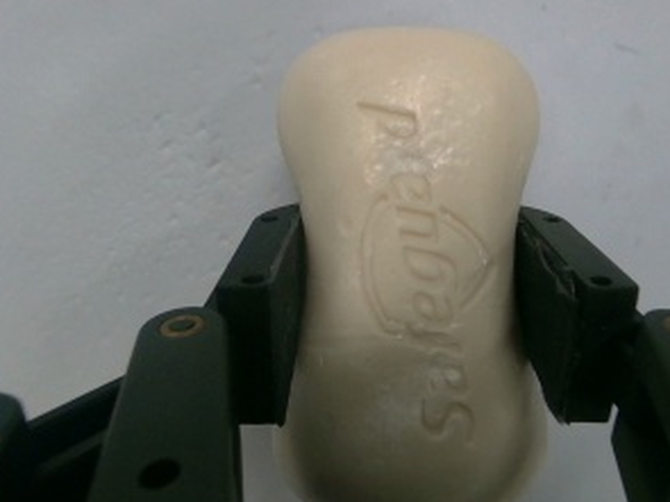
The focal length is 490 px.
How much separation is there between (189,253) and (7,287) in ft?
0.146

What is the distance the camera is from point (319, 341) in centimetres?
8.7

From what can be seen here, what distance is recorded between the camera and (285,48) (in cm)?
12.4

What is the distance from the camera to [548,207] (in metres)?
0.119

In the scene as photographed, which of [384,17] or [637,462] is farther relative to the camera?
[384,17]

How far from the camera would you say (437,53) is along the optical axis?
8.7 cm

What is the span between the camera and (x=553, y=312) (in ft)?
0.255

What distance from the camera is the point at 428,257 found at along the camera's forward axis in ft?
0.271

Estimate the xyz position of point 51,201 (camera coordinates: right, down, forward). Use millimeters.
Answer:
(-69, -12, 126)

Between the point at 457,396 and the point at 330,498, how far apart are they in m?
0.028

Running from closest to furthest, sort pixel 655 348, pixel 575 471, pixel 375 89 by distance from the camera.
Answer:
pixel 655 348 < pixel 375 89 < pixel 575 471

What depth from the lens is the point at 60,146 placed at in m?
0.126

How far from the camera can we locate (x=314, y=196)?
8.9 cm

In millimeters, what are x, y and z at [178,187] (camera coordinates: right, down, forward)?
(-38, -16, 124)

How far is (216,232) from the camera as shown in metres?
0.123

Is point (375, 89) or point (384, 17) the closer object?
point (375, 89)

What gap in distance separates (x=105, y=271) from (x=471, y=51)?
0.097 meters

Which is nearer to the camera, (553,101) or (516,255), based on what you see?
(516,255)

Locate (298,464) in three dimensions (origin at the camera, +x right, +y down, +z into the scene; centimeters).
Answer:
(-0.6, 3.8, 8.7)

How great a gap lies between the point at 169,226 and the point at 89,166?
0.079ft

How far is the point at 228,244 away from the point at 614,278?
86 millimetres

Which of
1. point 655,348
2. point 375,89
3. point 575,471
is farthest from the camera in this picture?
point 575,471

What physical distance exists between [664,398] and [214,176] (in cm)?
10.3
